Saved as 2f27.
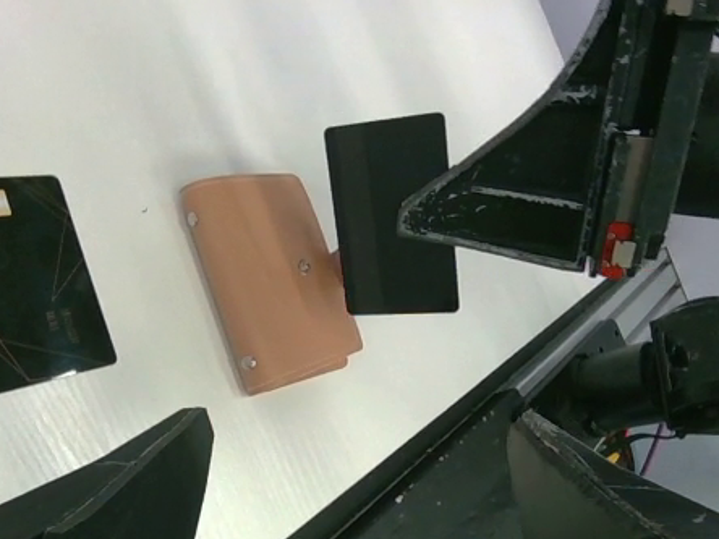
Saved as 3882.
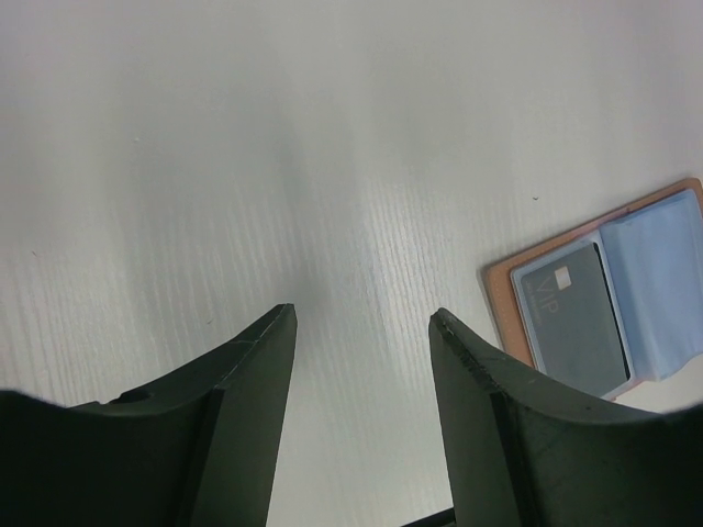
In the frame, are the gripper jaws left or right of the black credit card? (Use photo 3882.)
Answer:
left
